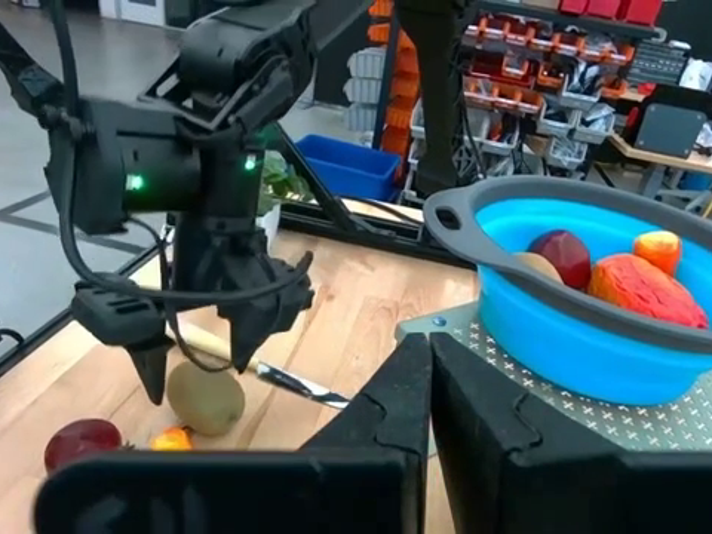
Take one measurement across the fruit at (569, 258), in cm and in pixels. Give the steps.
True size ~ 4.4 cm
Edge pixels: (543, 235), (589, 276)
Apparent size = sqrt((589 - 543)**2 + (276 - 235)**2) = 62 px
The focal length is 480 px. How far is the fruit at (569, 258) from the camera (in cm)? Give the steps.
Distance from the camera = focal length * true size / apparent size = 480 * 4.4 / 62 = 34.1 cm
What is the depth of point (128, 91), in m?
3.541
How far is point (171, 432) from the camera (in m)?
0.367
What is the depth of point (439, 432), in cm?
9.1
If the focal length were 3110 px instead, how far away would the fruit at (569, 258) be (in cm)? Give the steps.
Distance from the camera = focal length * true size / apparent size = 3110 * 4.4 / 62 = 220.7 cm
